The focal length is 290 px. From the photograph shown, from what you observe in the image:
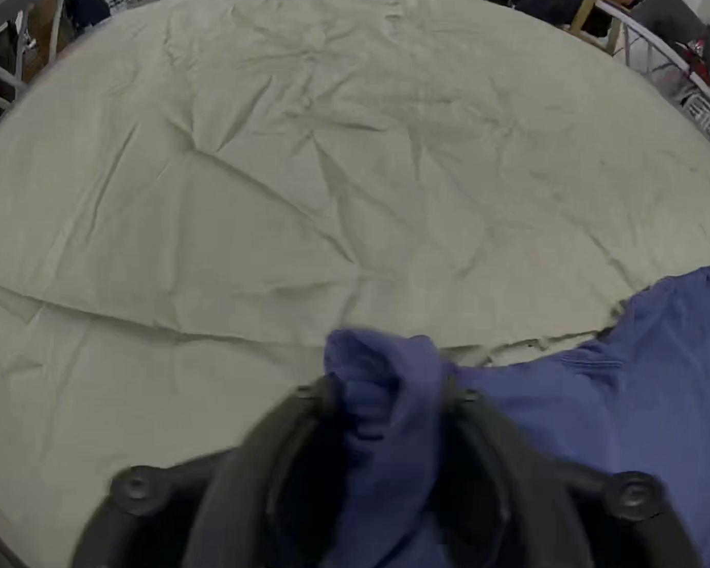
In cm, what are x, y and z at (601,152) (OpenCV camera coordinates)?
(24.3, -12.6, 19.8)

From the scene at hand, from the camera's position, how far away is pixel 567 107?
223 mm

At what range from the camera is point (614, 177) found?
0.18m

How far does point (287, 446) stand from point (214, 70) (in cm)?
28.9

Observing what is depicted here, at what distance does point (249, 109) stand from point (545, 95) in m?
0.30

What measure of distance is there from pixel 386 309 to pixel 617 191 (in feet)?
0.78

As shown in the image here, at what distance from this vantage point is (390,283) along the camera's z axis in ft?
0.44

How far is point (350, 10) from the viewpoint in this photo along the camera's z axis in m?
0.28

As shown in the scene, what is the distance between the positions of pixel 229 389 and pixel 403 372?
0.07 metres

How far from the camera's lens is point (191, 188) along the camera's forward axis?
148 millimetres

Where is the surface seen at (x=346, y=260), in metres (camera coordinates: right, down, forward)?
(-0.004, -0.011, 0.137)

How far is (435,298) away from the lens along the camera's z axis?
13.2cm

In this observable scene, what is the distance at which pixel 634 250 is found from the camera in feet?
0.50

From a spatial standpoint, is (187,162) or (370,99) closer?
(187,162)

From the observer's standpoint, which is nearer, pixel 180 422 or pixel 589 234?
pixel 180 422

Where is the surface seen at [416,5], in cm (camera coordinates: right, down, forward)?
(8.6, -44.6, 31.7)

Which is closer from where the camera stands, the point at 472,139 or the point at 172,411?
the point at 172,411

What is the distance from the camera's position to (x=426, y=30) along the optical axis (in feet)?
0.87

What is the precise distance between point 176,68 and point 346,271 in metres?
0.28

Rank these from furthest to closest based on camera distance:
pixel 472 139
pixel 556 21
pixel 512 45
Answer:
1. pixel 556 21
2. pixel 512 45
3. pixel 472 139

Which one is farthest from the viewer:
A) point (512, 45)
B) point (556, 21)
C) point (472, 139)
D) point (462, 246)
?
point (556, 21)

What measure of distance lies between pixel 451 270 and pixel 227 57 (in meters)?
0.28

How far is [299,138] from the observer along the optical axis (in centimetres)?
16.7
